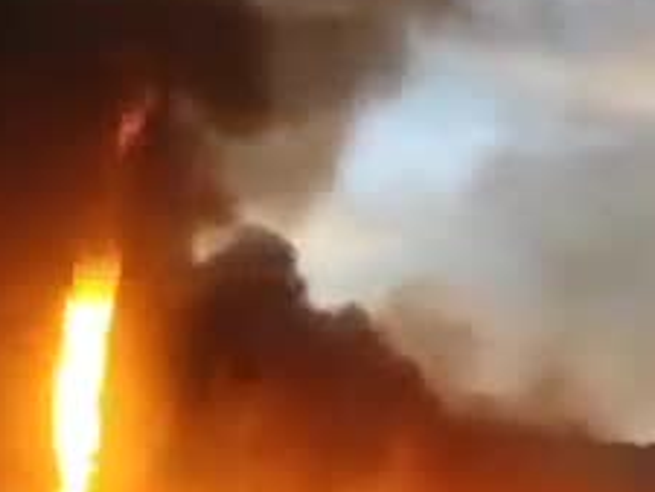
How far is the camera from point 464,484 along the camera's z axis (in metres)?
49.0

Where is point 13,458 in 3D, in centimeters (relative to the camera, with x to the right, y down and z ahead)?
(-530, 359, 4774)

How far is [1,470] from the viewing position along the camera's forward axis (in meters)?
47.9

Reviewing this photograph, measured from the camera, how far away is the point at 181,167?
4703 cm

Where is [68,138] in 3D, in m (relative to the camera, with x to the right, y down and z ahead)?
(-4.25, -1.77, 46.45)

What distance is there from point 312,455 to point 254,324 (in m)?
2.57

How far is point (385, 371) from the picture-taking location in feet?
160

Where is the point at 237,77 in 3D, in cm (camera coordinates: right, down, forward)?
(-148, -277, 4660)

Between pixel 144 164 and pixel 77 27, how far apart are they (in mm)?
2617

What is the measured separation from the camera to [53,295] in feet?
156

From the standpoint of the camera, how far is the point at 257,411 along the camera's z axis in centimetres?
4827

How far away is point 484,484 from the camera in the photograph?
162 feet

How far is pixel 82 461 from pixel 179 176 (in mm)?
5271

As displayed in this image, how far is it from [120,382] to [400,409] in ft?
15.7

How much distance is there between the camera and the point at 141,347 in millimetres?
47867

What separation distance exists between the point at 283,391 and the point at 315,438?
99 cm

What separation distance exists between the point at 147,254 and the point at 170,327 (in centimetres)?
144

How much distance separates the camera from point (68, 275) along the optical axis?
47.2 metres
